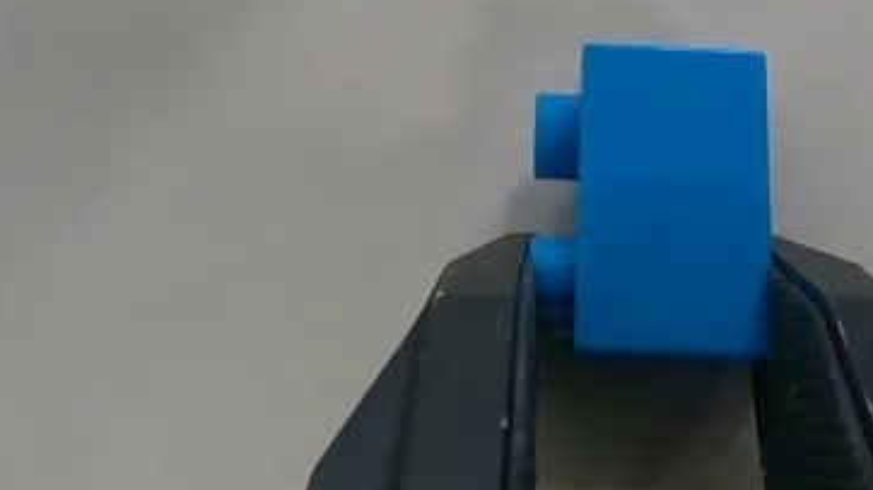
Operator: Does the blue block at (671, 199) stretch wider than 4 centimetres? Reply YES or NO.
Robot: NO
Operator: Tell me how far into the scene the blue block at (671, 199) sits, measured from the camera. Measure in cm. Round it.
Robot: 9 centimetres
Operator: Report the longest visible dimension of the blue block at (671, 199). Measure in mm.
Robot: 29 millimetres
